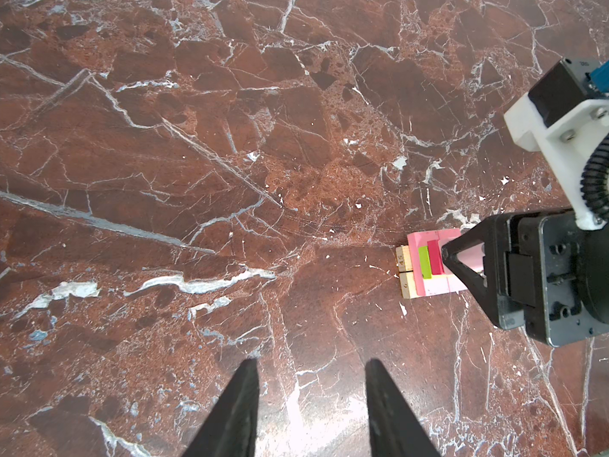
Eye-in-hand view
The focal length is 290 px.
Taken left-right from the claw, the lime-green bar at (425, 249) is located 4 inches to the right.
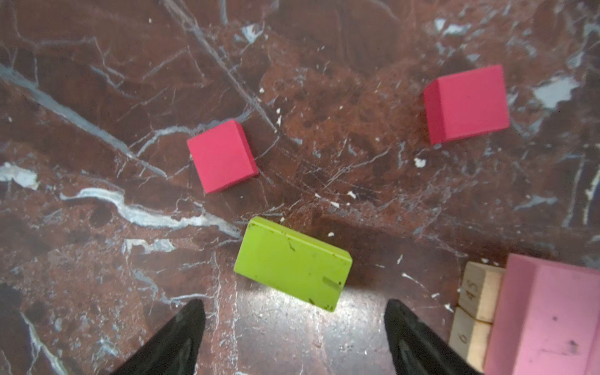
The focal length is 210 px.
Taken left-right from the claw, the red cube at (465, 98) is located 3 inches to the right.
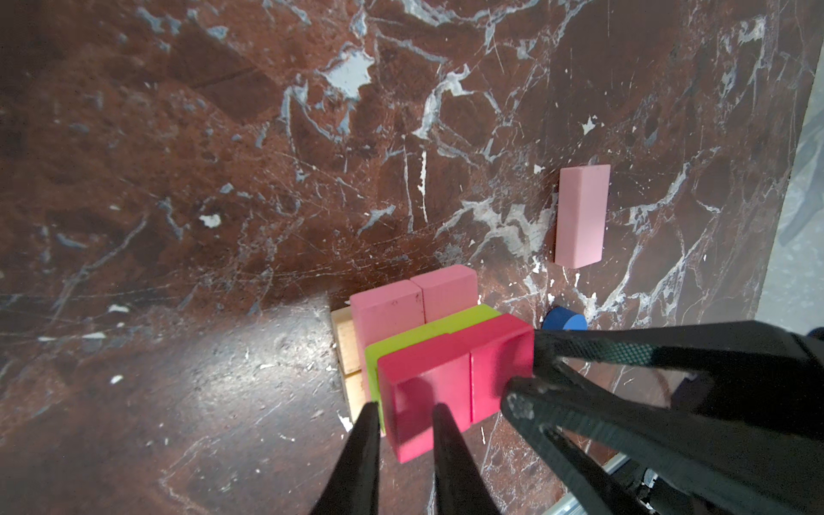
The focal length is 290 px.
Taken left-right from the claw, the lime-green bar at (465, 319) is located 1 inch to the right.
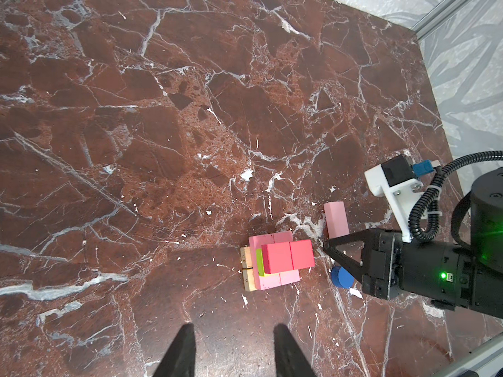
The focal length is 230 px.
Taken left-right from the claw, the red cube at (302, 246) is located 3 inches to the right.
